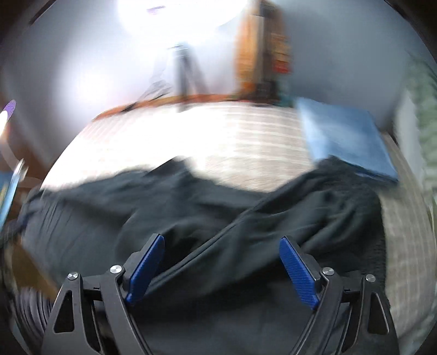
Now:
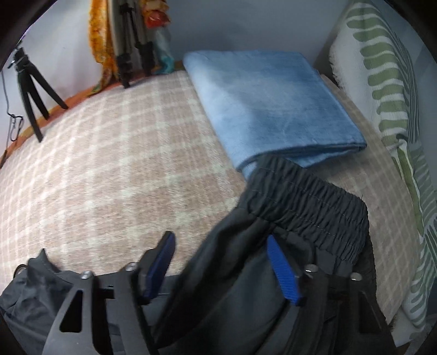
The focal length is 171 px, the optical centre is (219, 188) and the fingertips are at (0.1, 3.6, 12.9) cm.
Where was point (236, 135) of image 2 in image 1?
[319, 150]
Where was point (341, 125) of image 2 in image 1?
[382, 164]
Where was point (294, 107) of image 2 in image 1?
[354, 146]
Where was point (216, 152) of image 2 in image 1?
[308, 156]
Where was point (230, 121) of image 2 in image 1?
[317, 143]
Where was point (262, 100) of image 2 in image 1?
[337, 138]
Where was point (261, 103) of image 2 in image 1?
[336, 139]
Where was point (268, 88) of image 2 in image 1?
[342, 132]
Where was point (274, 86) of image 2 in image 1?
[346, 132]
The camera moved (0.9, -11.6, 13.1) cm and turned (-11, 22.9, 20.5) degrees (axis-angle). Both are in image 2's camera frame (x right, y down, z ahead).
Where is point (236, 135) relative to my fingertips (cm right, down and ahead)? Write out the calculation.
Same point in image 1: (319, 150)
Lens distortion: too large to triangulate
Depth ≈ 16.3 cm
Right of the camera ≈ 1.7 cm
Down from the camera ≈ -5.3 cm
From the fingertips = (right, down, depth) - fingertips = (1.7, -5.3, 16.3) - (0.1, 3.6, 12.9) = (1.6, -8.9, 3.4) cm
Would closing now pinch that exact spot? no
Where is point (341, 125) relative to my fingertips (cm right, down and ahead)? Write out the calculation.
Same point in image 1: (382, 164)
Lens distortion: too large to triangulate
Depth ≈ 19.4 cm
Right of the camera ≈ 18.2 cm
Down from the camera ≈ -9.5 cm
From the fingertips = (right, down, depth) - fingertips = (18.2, -9.5, 19.4) - (0.1, 3.6, 12.9) = (18.1, -13.1, 6.5) cm
Would closing now pinch that exact spot? no
